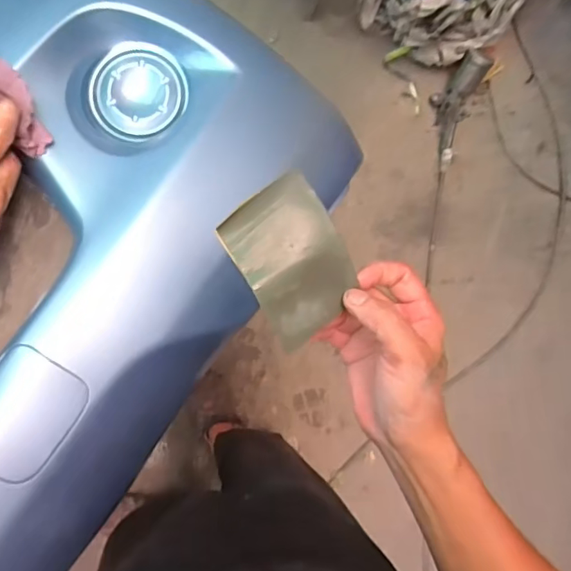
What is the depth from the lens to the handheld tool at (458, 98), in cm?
134.1
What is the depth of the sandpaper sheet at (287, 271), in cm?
34.0
